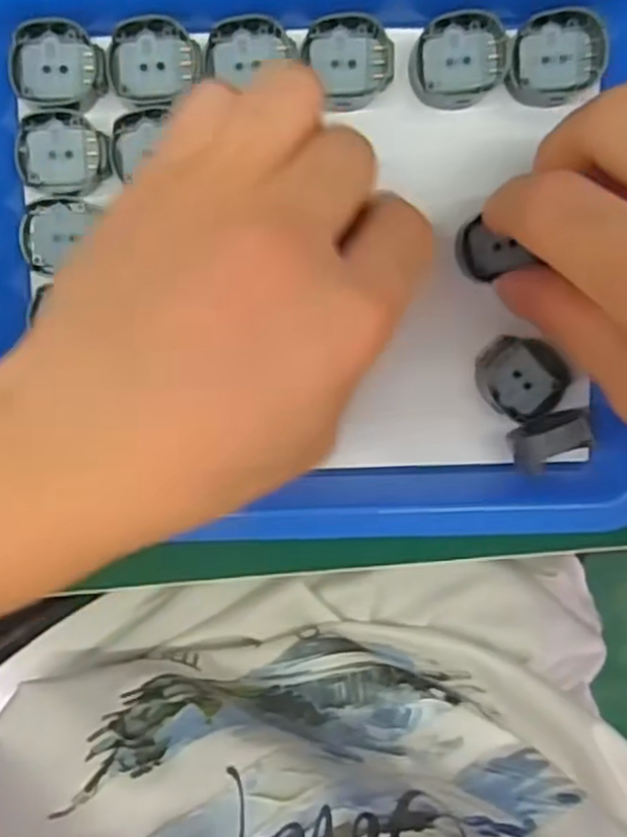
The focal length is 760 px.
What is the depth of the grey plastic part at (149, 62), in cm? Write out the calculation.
Opposite edges: (107, 62), (201, 62)
Real size: about 2.9 cm
Size in pixels = 201 - 107 = 94 px
Depth = focal length * real size / size in pixels = 760 * 2.9 / 94 = 23.4 cm
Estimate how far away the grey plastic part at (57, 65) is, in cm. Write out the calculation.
Opposite edges: (10, 64), (104, 64)
Real size: about 2.9 cm
Size in pixels = 104 - 10 = 94 px
Depth = focal length * real size / size in pixels = 760 * 2.9 / 94 = 23.4 cm
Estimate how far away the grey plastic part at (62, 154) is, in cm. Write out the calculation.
Opposite edges: (16, 154), (107, 154)
Real size: about 2.9 cm
Size in pixels = 107 - 16 = 91 px
Depth = focal length * real size / size in pixels = 760 * 2.9 / 91 = 24.2 cm
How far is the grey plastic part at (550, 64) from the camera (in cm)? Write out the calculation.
Opposite edges: (510, 58), (607, 57)
Real size: about 3.0 cm
Size in pixels = sqrt((607 - 510)^2 + (58 - 57)^2) = 97 px
Depth = focal length * real size / size in pixels = 760 * 3.0 / 97 = 23.5 cm
